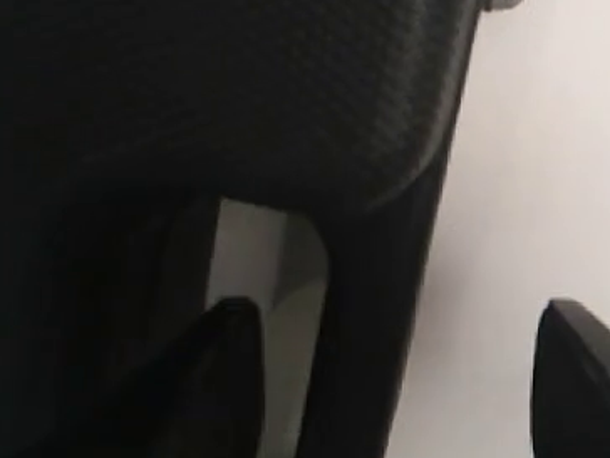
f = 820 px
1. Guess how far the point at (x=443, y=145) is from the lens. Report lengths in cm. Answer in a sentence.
Seen from the camera, the point at (x=443, y=145) lies at a depth of 11.3 cm.
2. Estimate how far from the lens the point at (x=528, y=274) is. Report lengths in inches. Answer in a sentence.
From where the picture was taken, the point at (x=528, y=274) is about 6.1 in away.
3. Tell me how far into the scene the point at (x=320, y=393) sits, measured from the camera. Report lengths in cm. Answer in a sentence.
The camera sees the point at (x=320, y=393) at a depth of 12.8 cm.
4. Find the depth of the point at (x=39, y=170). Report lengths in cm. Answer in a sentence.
The point at (x=39, y=170) has a depth from the camera of 10.8 cm.
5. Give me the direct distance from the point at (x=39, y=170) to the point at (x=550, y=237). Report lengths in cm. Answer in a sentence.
From the point at (x=39, y=170) to the point at (x=550, y=237) it is 9.2 cm.
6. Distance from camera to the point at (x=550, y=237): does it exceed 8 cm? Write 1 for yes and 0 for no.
1
